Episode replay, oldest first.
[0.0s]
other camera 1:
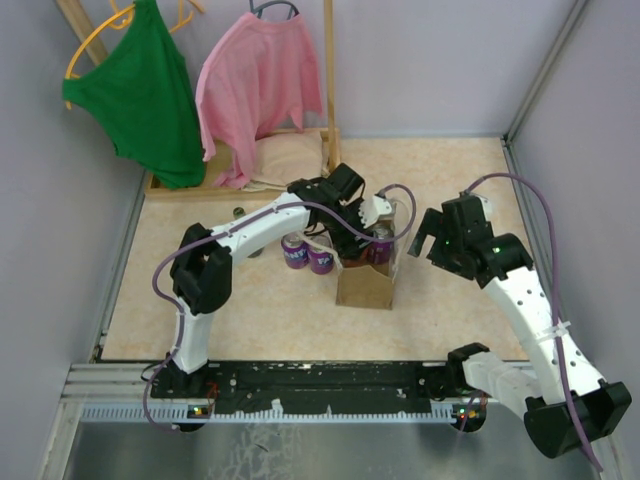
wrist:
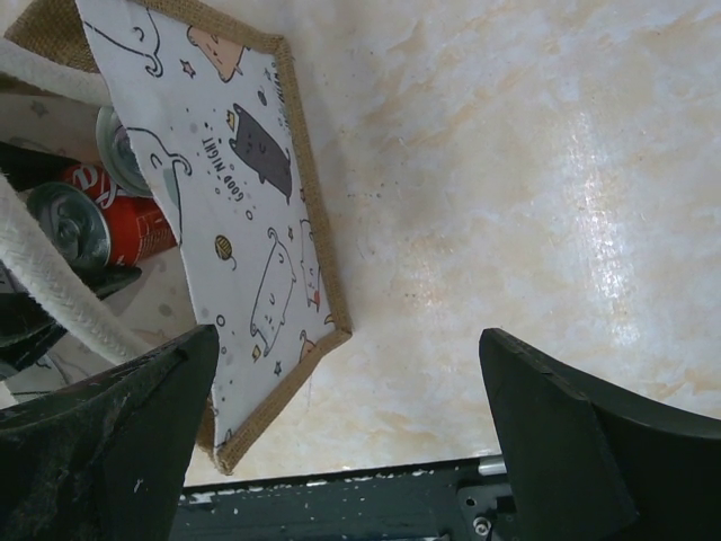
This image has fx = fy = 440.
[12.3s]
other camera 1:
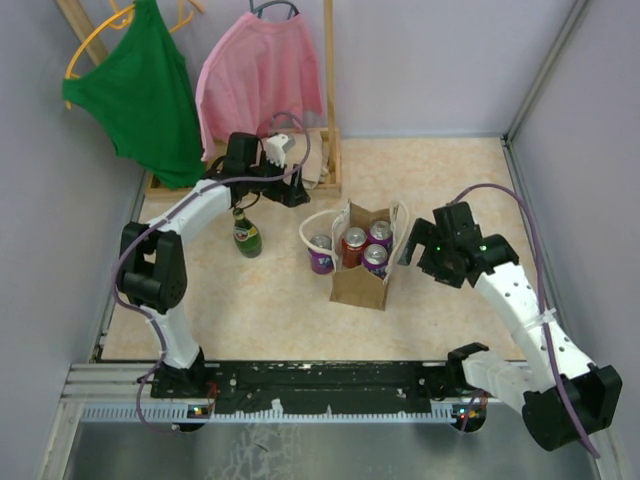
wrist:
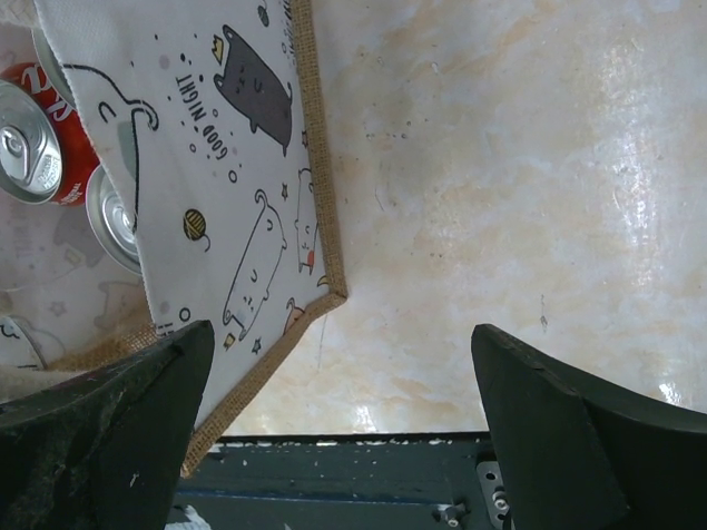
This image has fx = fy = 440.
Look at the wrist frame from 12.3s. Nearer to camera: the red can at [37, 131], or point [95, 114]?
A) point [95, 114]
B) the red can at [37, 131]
A) point [95, 114]
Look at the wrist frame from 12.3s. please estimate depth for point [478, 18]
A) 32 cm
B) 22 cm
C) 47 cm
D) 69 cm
B) 22 cm
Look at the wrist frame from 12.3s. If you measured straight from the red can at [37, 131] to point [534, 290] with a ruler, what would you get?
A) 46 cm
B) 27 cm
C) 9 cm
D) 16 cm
B) 27 cm
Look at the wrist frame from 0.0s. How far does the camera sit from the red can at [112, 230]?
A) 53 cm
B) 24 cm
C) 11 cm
B) 24 cm
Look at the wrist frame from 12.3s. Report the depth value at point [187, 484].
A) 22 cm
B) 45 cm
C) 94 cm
B) 45 cm
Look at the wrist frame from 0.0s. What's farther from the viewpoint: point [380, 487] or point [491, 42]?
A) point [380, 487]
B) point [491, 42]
A) point [380, 487]
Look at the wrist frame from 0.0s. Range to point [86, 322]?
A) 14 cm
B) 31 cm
A) 14 cm
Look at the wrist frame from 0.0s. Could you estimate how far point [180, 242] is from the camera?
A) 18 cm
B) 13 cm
A) 18 cm
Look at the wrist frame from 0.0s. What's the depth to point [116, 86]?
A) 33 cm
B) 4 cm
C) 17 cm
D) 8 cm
C) 17 cm
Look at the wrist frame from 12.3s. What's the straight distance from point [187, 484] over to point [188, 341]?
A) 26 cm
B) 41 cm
B) 41 cm
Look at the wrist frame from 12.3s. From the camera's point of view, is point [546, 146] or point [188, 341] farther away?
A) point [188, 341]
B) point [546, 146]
B) point [546, 146]
